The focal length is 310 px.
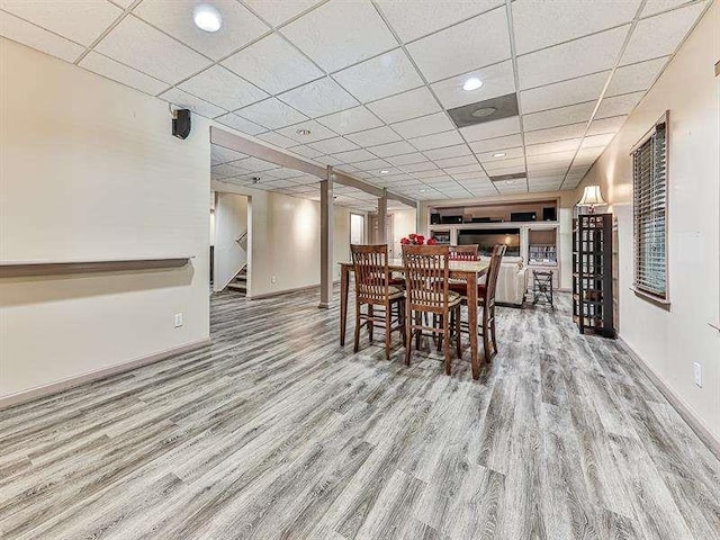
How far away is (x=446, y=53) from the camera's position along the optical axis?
2.23 meters

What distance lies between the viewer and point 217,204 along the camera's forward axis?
747cm

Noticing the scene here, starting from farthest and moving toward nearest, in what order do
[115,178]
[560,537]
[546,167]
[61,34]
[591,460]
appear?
[546,167] → [115,178] → [61,34] → [591,460] → [560,537]

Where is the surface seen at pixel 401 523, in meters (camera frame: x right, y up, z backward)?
(0.16, -1.01, -1.24)

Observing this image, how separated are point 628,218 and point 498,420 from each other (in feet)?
8.74

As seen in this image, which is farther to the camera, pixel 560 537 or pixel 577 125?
pixel 577 125

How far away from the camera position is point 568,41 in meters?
2.09

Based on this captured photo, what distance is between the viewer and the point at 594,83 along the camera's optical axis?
2646mm

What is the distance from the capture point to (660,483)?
1430 mm

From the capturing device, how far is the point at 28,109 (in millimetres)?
2178

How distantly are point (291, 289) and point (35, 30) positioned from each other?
5.94 metres

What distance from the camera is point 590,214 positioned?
3832mm

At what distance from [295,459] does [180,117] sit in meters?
3.19

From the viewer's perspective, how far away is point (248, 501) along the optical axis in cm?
134

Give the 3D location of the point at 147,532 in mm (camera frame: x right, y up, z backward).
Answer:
(-810, -1004, -1188)

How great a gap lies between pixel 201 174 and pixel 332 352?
2309mm

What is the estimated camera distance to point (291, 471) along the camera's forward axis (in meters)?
1.53

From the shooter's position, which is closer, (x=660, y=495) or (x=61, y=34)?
(x=660, y=495)

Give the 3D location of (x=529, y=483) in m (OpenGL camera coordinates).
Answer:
(0.78, -0.99, -1.44)

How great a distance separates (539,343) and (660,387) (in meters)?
1.17

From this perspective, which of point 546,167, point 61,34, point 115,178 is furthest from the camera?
point 546,167

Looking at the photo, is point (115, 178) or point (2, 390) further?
point (115, 178)

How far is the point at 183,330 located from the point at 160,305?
14.1 inches
